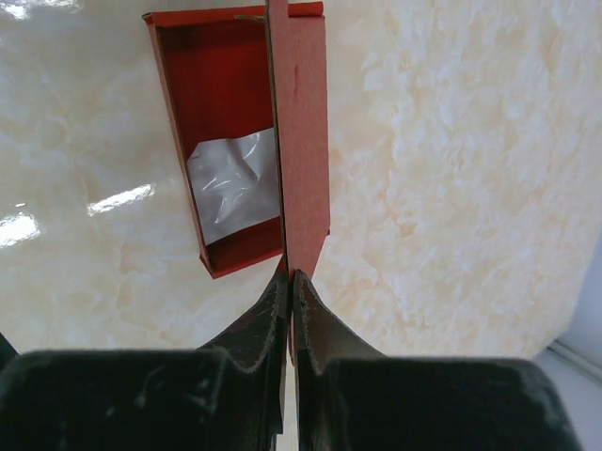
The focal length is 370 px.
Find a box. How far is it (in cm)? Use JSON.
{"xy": [243, 69], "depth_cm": 19.2}
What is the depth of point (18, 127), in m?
0.155
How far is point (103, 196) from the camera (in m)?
0.183
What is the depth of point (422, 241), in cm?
33.9
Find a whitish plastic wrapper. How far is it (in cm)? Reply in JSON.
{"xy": [232, 173], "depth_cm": 20.4}
